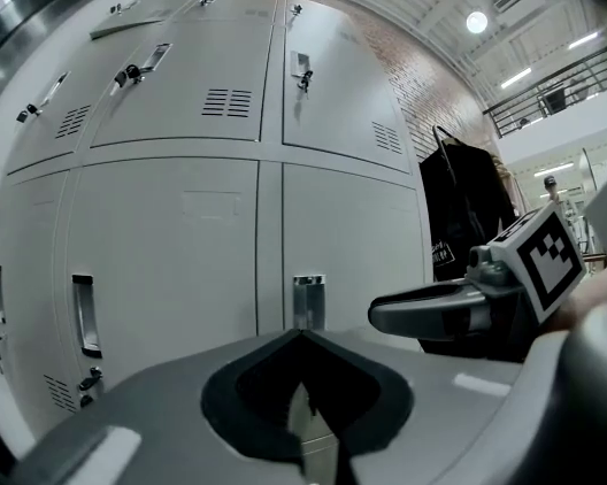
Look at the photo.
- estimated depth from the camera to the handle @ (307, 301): 8.1 inches.
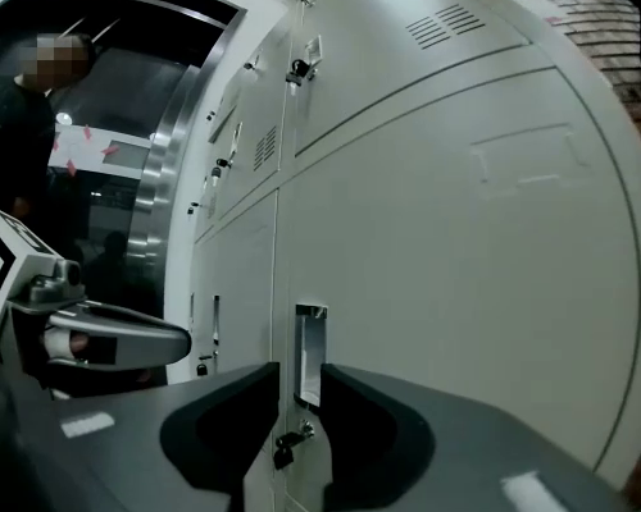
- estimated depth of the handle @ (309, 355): 6.5 inches.
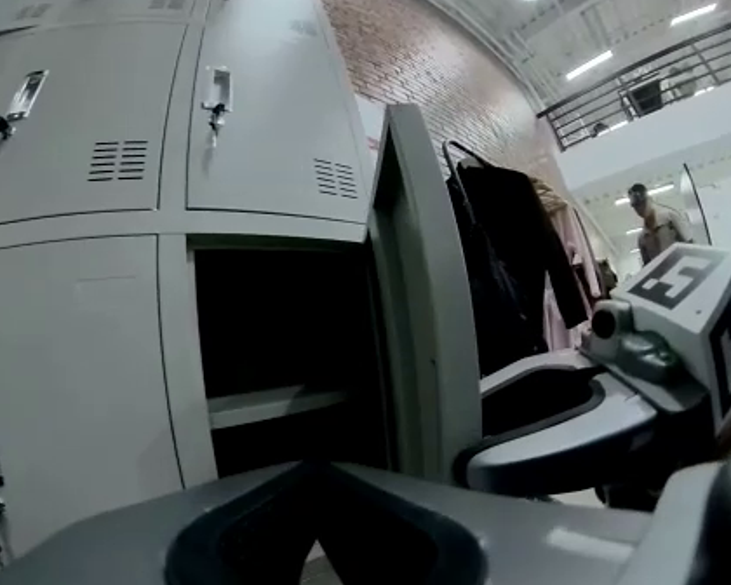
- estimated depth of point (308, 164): 14.4 inches.
